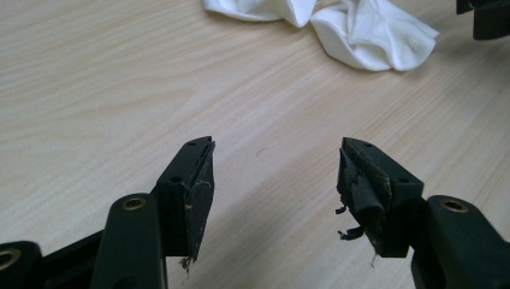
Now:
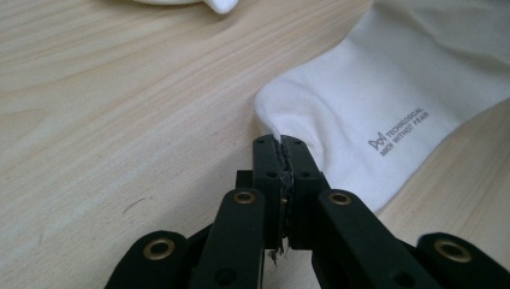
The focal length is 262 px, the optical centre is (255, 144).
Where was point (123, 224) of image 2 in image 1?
[257, 162]
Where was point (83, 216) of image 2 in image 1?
[231, 156]
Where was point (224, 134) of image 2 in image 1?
[313, 109]
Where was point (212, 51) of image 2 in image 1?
[293, 53]
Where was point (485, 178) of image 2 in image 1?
[506, 146]
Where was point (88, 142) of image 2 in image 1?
[224, 111]
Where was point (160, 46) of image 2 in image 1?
[257, 49]
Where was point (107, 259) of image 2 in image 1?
[252, 182]
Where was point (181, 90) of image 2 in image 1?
[278, 79]
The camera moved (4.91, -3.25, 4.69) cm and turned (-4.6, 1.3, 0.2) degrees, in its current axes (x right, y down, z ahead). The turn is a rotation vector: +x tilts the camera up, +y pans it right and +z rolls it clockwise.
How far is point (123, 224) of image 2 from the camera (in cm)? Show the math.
In image 1: (257, 162)
Lens distortion: small
Without the rotation = (257, 162) rotated by (4.6, -1.3, -0.2) degrees = (251, 141)
Disparity in x = 251 - 123 = 128 px
Pixels from centre = 251 - 255 = -4 px
Depth = (focal length * move right - pixels from centre * move ahead) / disparity = (262 * 4.91 - (-4) * 4.69) / 128 = (1286.42 - (-18.76)) / 128 = 1305.18 / 128 = 10.2 cm
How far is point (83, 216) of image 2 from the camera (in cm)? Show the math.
In image 1: (231, 156)
Lens distortion: small
Without the rotation = (231, 156) rotated by (4.6, -1.3, -0.2) degrees = (225, 135)
Disparity in x = 225 - 83 = 142 px
Pixels from centre = 225 - 255 = -30 px
Depth = (focal length * move right - pixels from centre * move ahead) / disparity = (262 * 4.91 - (-30) * 4.69) / 142 = (1286.42 - (-140.7)) / 142 = 1427.12 / 142 = 10.1 cm
